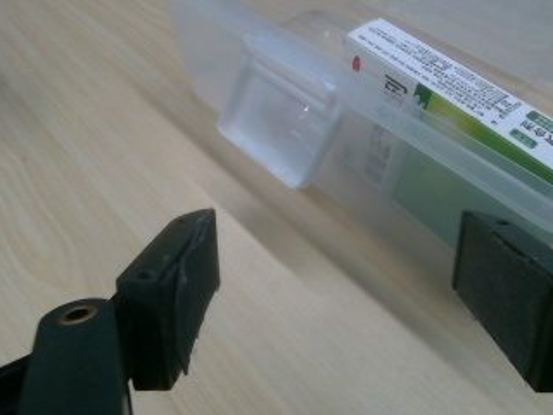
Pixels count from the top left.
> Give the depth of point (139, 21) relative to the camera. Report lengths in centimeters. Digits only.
39.3
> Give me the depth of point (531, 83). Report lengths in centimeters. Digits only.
31.7
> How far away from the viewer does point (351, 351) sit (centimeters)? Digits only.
20.2
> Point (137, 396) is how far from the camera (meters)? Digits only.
0.195
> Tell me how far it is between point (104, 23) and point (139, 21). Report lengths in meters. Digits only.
0.034
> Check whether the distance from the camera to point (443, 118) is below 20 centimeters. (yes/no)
Yes
